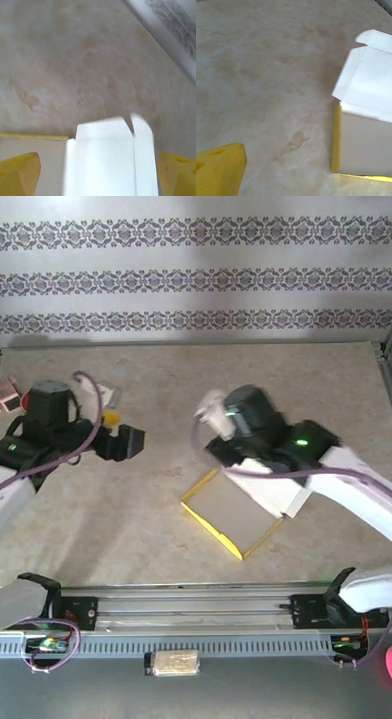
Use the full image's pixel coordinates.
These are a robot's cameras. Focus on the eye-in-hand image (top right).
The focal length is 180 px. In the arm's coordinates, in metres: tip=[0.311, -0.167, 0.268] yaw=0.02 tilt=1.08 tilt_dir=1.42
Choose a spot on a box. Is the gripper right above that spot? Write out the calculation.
Box: pixel (372, 141)
Spot straight below the gripper: (273, 190)
Offset right in the picture ≈ 0.200 m
Offset up in the picture ≈ 0.100 m
Picture right, in the arm's axes = (cos(yaw), sin(yaw)) = (cos(0.02), sin(0.02)) = (1.000, 0.020)
Picture up, in the arm's axes = (-sin(yaw), cos(yaw)) = (-0.020, 1.000)
Move = offset right × picture right + offset up × picture up = 0.200 × (1.000, 0.020) + 0.100 × (-0.020, 1.000) = (0.198, 0.104) m
Goal = tip + move = (0.311, -0.167) + (0.198, 0.104) = (0.509, -0.063) m
Length of the move = √(0.198² + 0.104²) = 0.224 m
Lined up (within 0.02 m)? 0.224 ≥ 0.02, so no
